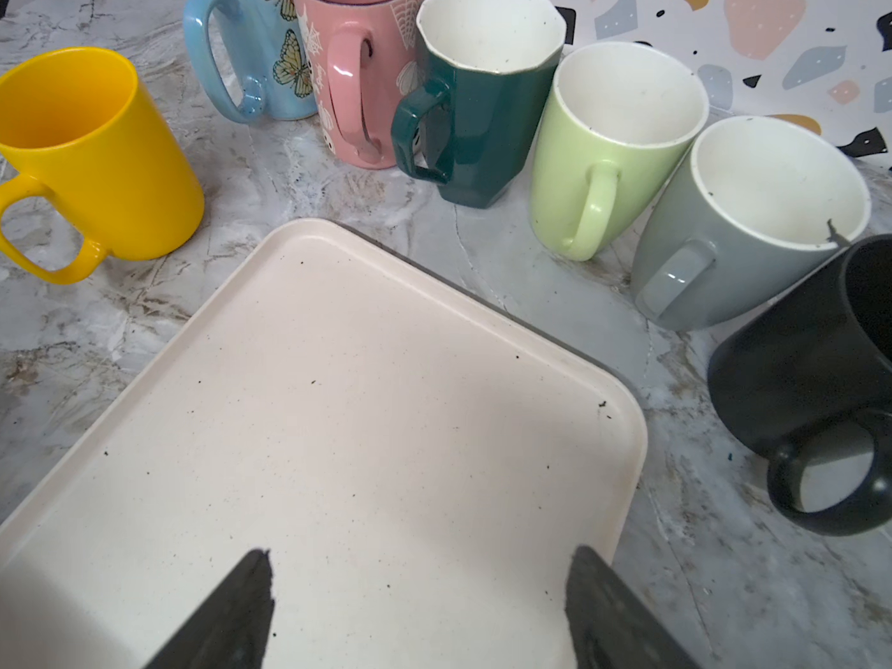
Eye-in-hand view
Input: Which gripper side, left or right, should face the handle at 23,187 for a sideways push, as the camera sees it?
Output: left
Input: If a sideways scanning beam hits the black mug at 827,362 after the handle, is it travelling toward the left or right?
Output: right
Input: From the camera's view, is the claim 'the yellow mug at 70,117 is not right of the black mug at 827,362' mistaken?
Output: no
Input: If paint floods the photo upward from the bottom, does the black mug at 827,362 stay clear of it longer than the handle?
Output: no
